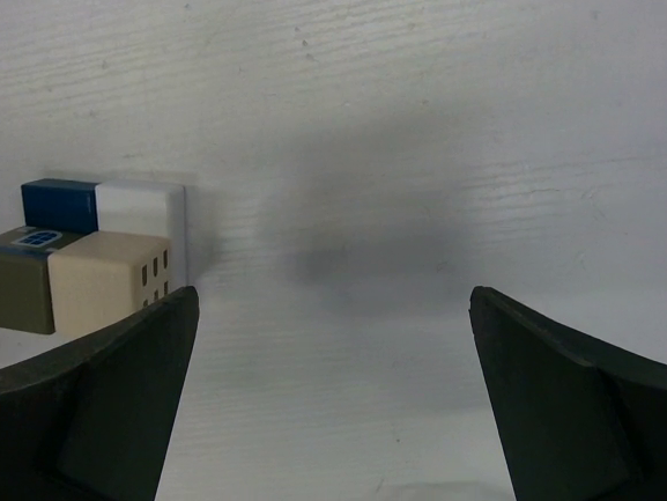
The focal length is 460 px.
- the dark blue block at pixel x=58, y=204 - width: 20 mm
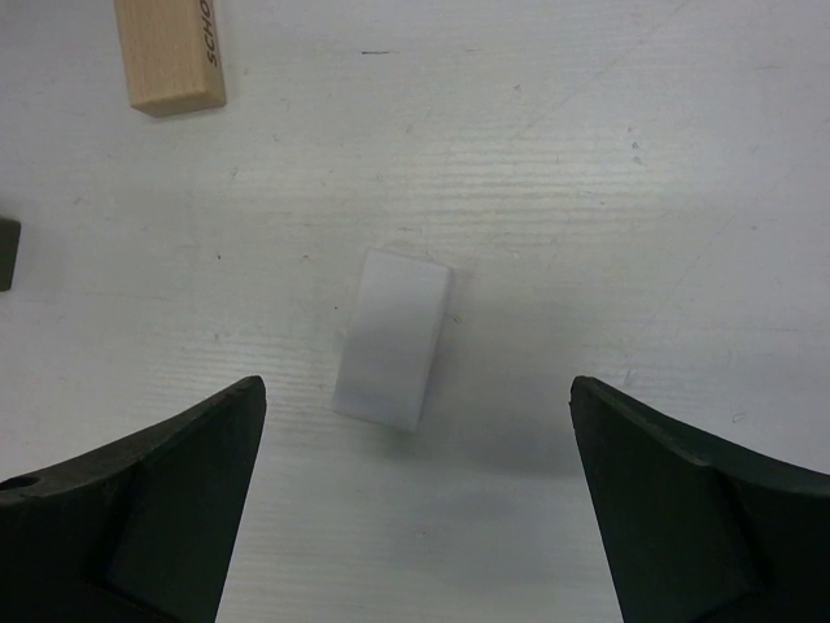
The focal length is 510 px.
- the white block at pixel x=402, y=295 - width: 28 mm
